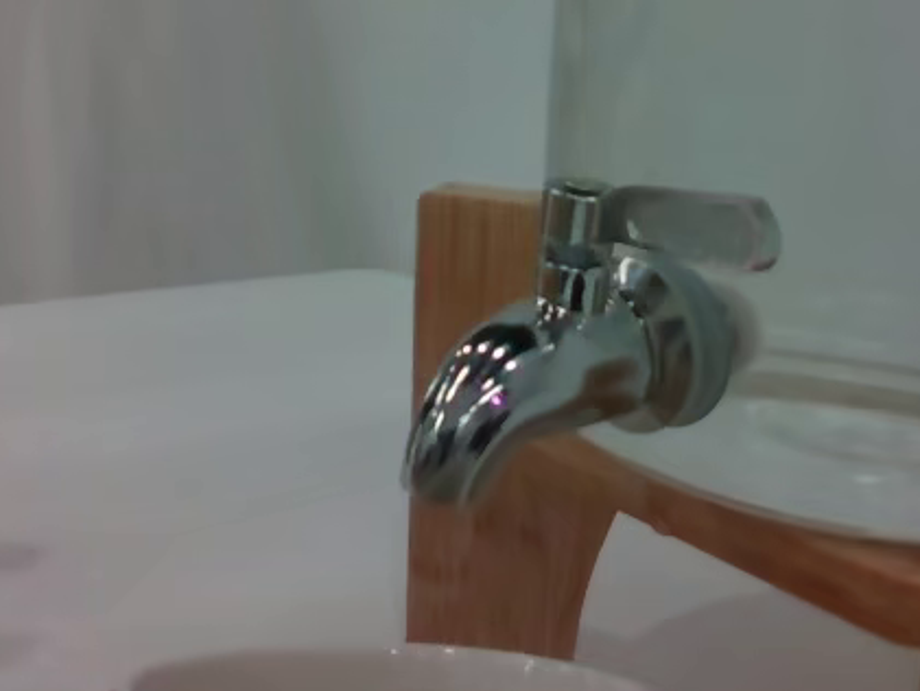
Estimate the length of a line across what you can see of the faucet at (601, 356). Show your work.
Physical size ≈ 4.2 cm
Endpoints: (513, 304), (703, 417)
Size in pixels = √((703 − 513)² + (417 − 304)²) = 221 px
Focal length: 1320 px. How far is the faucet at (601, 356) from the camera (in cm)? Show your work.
Depth = focal length × physical size ÷ size in pixels = 1320 × 4.2 ÷ 221 = 25.1 cm
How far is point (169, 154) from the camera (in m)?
1.054
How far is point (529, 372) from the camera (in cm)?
22.8
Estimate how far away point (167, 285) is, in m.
1.082
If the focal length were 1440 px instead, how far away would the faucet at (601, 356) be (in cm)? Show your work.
Depth = focal length × physical size ÷ size in pixels = 1440 × 4.2 ÷ 221 = 27.4 cm
